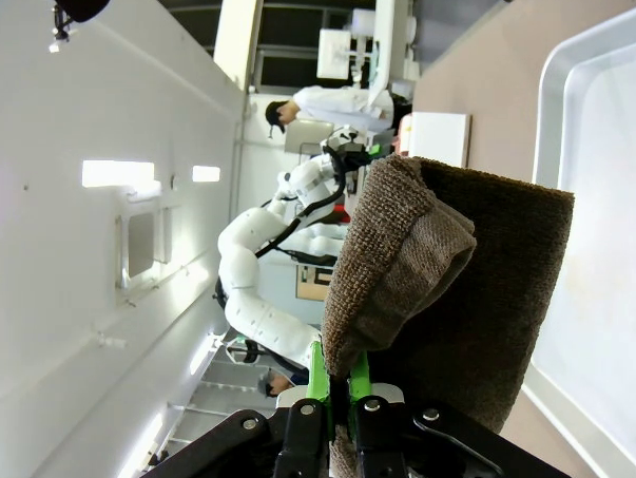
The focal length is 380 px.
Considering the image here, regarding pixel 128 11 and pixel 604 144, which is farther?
pixel 128 11

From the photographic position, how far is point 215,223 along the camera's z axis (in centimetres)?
513.6

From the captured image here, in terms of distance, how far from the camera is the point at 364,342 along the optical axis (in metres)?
0.12

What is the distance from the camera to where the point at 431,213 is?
10.2 centimetres

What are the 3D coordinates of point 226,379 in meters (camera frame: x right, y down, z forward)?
(-1.206, 1.826, 4.724)

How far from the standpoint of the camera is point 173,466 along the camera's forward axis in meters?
0.08

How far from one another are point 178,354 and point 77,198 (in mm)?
2373

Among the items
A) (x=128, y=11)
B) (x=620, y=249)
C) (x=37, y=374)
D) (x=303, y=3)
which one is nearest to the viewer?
(x=620, y=249)

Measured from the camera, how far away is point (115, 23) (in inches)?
86.49

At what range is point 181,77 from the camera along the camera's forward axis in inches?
140.45

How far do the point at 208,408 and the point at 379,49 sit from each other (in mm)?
4105

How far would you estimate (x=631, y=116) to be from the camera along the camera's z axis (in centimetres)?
23.4

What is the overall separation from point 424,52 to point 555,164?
4269mm

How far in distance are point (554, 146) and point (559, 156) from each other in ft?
0.04

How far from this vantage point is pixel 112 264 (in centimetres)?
263.9

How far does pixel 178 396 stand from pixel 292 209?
356.2cm

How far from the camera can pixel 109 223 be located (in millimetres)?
2574

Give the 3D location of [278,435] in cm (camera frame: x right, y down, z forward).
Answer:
(-1.0, 5.2, 9.2)

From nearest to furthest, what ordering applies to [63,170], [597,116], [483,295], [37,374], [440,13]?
1. [483,295]
2. [597,116]
3. [37,374]
4. [63,170]
5. [440,13]

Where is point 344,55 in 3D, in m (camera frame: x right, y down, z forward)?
(0.342, -2.442, 4.736)

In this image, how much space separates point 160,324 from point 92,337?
1.20 metres

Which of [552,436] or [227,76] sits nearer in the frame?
[552,436]

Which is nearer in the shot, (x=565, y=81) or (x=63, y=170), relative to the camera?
(x=565, y=81)
